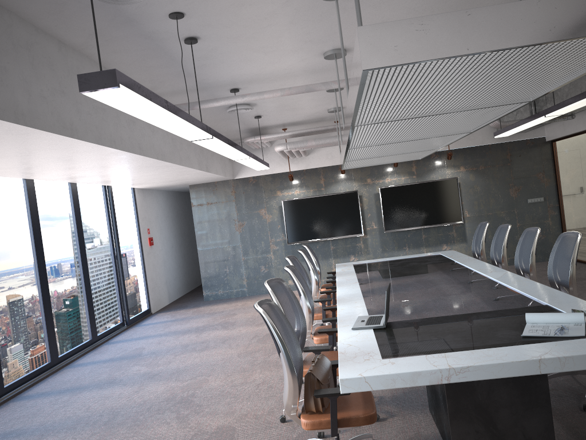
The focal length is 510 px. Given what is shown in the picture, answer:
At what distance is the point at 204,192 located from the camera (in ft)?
36.0

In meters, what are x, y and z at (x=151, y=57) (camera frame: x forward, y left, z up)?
(4.89, 1.36, 1.56)

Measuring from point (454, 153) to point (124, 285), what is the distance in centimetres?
702

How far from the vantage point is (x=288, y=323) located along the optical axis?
345 cm

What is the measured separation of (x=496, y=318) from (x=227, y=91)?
441 cm

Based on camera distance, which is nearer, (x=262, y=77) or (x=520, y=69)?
(x=520, y=69)

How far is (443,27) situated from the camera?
7.25 ft

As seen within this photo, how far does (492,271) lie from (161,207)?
314 inches

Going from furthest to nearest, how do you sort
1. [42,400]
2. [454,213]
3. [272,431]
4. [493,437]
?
[454,213] > [42,400] > [272,431] > [493,437]

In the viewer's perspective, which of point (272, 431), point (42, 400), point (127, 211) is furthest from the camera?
point (127, 211)

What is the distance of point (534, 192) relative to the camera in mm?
10410

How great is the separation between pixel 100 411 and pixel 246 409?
156cm

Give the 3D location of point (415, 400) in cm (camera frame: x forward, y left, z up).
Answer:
(428, -103, -152)

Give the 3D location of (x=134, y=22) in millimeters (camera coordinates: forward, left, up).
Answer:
(4001, 1252, 1559)

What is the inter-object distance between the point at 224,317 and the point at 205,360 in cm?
261

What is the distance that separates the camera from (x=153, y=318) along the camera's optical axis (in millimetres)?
9720

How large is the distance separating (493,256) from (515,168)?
4232 mm

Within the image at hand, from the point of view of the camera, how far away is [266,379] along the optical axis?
5.31 m

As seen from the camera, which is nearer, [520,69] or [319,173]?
[520,69]

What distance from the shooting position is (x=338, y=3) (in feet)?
13.7

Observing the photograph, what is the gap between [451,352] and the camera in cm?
307

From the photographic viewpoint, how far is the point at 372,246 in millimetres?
10713

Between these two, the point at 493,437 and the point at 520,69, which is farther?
the point at 493,437
